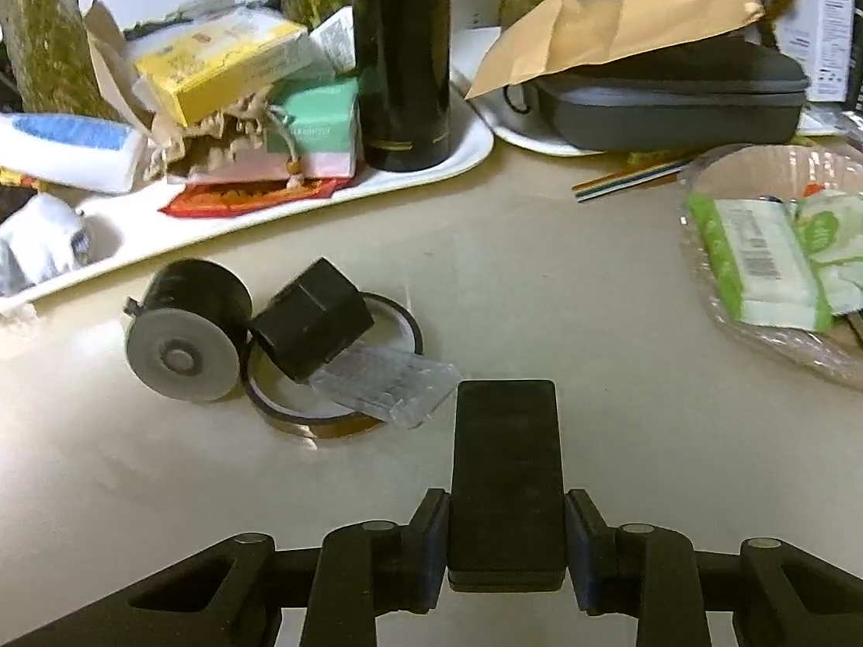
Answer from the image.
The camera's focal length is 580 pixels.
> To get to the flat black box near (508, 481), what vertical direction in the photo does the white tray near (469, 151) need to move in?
down
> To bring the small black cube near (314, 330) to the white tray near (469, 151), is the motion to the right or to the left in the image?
right
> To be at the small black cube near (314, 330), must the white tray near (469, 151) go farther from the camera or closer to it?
closer
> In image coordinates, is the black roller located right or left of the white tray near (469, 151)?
left
